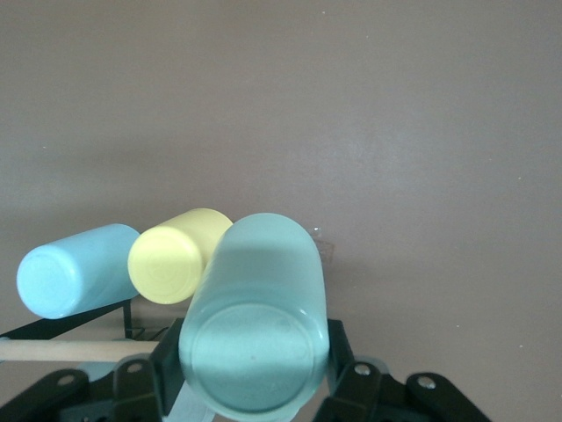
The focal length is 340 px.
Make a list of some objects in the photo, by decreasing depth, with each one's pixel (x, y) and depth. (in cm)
- blue plastic cup: [87, 270]; 25.9 cm
- wooden rod: [14, 357]; 23.8 cm
- yellow plastic cup: [167, 264]; 23.6 cm

